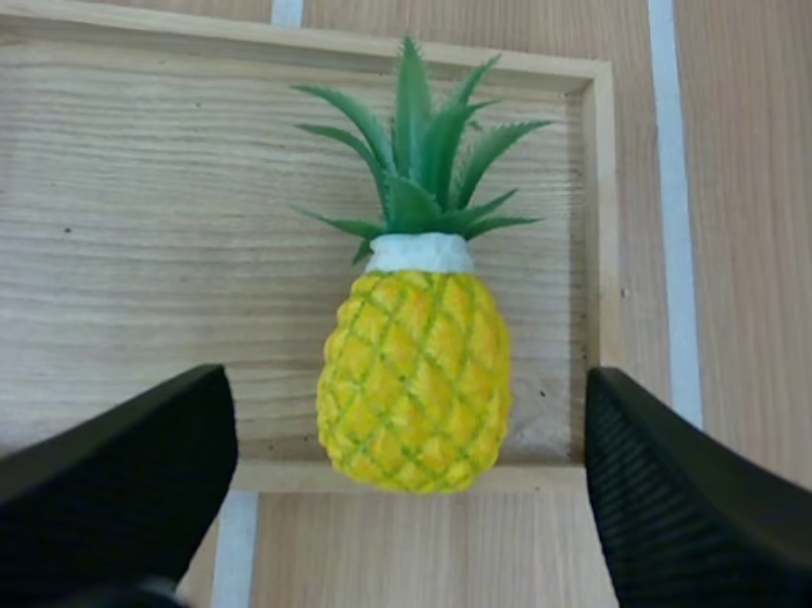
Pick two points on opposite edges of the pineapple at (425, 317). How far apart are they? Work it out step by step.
True size ≈ 12.4 cm
Edges: (418, 51), (430, 490)
Size in the image = sqrt((430 - 418)^2 + (490 - 51)^2) = 439 px
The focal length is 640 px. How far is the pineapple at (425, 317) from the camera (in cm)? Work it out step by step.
Depth = focal length * true size / size in the image = 640 * 12.4 / 439 = 18.1 cm
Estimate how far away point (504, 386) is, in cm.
18.3
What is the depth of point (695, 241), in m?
0.26
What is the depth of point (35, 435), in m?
0.20
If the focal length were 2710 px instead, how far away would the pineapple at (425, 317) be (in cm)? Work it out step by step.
Depth = focal length * true size / size in the image = 2710 * 12.4 / 439 = 76.5 cm
